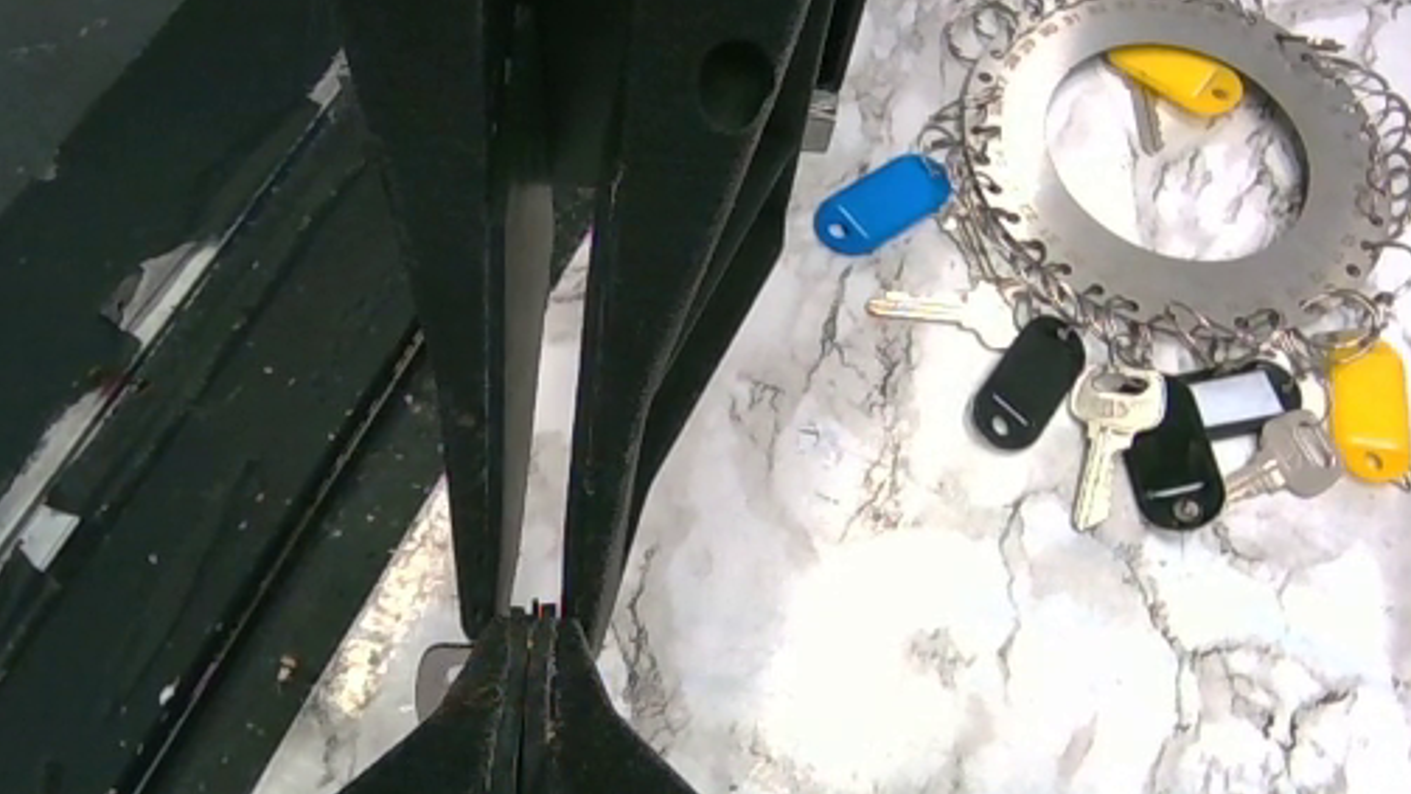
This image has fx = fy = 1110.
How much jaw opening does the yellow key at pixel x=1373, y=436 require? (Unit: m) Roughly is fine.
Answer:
approximately 0.02 m
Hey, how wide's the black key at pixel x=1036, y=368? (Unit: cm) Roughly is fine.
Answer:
approximately 2 cm
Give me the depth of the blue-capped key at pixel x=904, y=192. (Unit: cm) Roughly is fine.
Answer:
approximately 34 cm
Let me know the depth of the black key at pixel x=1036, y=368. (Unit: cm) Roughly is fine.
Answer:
approximately 32 cm
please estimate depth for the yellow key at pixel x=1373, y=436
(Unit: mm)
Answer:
approximately 320 mm
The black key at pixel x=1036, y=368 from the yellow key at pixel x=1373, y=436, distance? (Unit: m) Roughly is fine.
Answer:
approximately 0.10 m
